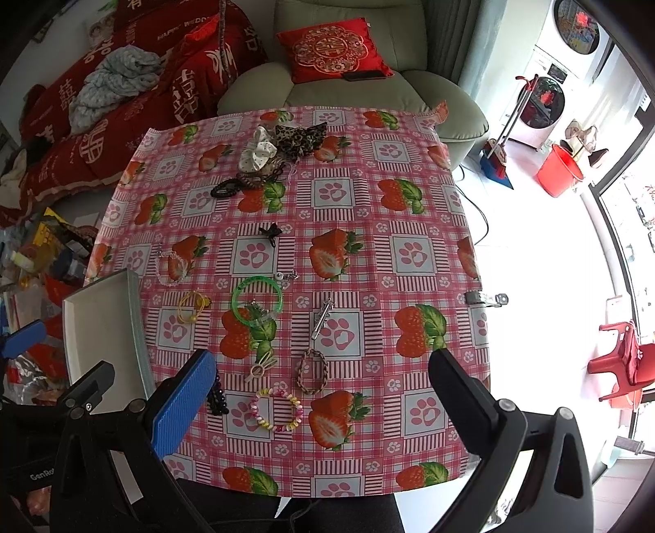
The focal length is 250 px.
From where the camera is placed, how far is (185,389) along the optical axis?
82 mm

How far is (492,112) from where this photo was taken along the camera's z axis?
841 millimetres

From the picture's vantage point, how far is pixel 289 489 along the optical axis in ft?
0.884

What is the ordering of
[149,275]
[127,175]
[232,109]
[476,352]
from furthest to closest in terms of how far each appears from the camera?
[232,109] → [127,175] → [149,275] → [476,352]

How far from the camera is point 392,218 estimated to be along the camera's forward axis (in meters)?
0.414

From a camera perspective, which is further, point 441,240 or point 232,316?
point 441,240

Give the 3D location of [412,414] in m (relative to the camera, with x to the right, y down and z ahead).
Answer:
(0.131, 0.193, 0.307)

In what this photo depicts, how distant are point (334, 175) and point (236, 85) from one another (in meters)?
0.699

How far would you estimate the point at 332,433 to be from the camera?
301 millimetres

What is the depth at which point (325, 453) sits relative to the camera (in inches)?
11.43

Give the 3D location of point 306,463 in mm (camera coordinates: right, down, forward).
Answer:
(-20, 258, 285)

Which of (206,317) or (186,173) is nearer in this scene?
(206,317)

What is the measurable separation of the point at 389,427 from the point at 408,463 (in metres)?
0.071

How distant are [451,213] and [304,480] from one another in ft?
1.683

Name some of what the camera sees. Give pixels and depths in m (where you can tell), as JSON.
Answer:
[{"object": "red cushion", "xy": [332, 51]}, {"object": "white tray", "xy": [98, 328]}, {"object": "braided bracelet", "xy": [312, 371]}, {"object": "silver clip", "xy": [321, 318], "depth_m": 0.350}, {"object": "green bangle", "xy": [257, 301]}, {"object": "pastel bead bracelet", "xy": [276, 410]}]

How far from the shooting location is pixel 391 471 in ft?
0.908

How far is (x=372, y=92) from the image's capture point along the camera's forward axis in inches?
27.72

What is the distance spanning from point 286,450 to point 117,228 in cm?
56.6
